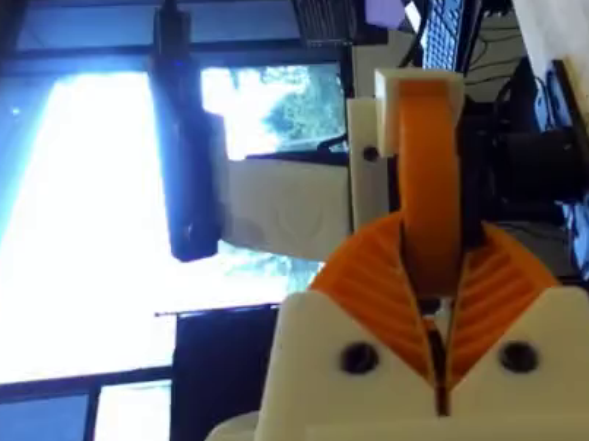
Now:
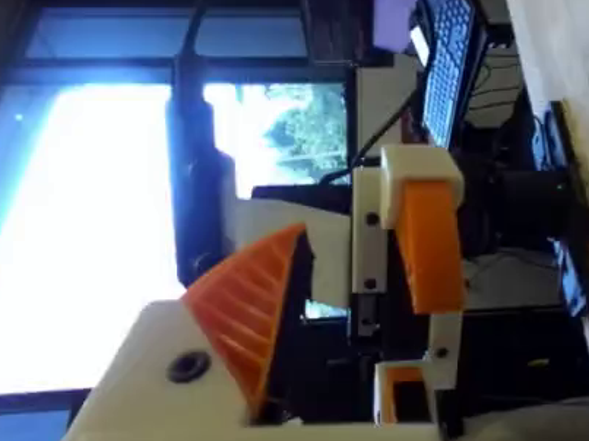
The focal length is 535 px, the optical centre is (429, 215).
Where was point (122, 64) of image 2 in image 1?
[110, 53]
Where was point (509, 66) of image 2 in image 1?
[505, 39]
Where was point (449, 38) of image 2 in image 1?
[443, 7]
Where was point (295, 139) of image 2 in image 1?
[294, 123]
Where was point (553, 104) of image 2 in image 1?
[554, 63]
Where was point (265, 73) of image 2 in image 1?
[259, 56]
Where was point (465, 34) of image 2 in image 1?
[459, 2]
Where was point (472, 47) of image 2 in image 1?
[467, 15]
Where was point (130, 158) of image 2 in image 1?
[128, 148]
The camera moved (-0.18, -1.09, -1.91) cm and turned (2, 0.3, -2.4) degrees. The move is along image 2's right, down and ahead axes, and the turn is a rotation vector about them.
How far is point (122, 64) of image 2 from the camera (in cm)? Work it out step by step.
In image 1: (110, 53)
Lens distortion: small
With the camera's turn undone = (110, 53) rotated by (-2, -0.3, 2.4) degrees = (116, 60)
Disparity in x = 116 − 122 = -6 px, too small to triangulate
Depth ≈ 250.5 cm
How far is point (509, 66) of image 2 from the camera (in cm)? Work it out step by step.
In image 1: (505, 39)
Lens distortion: small
With the camera's turn undone = (505, 39) rotated by (-2, -0.3, 2.4) degrees = (508, 63)
Disparity in y = 63 − 66 = -3 px, too small to triangulate
Depth ≈ 196.9 cm
